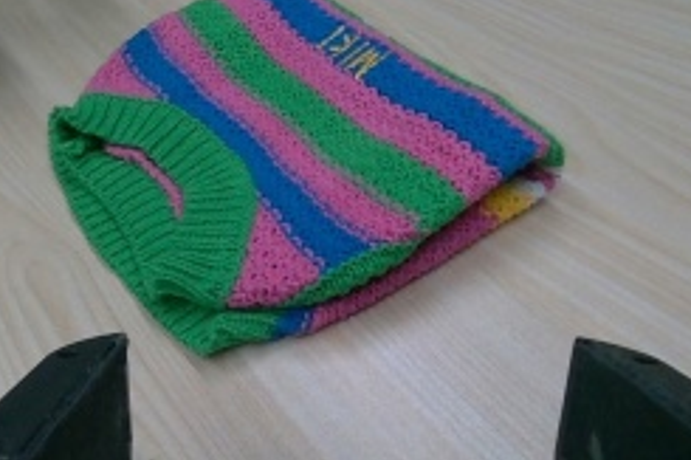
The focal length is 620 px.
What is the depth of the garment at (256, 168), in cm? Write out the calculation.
Physical size ≈ 12.7 cm
Opposite edges: (108, 263), (425, 61)
Size in the image = √((425 − 108)² + (263 − 61)²) = 376 px
Distance = focal length × physical size / size in the image = 620 × 12.7 / 376 = 20.9 cm
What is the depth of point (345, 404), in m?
0.17
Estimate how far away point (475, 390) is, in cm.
16.3
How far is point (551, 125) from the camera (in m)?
0.22
